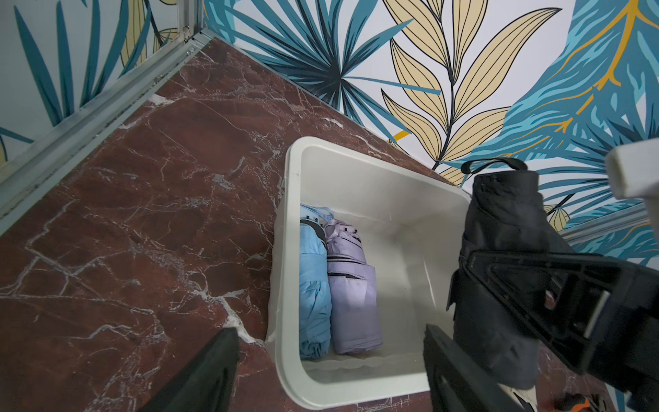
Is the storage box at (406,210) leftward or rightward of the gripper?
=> right
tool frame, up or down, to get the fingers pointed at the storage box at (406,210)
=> down
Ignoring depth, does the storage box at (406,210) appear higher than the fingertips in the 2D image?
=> yes
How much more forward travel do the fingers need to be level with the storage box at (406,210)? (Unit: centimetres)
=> about 25.9 cm
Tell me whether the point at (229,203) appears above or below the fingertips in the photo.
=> above
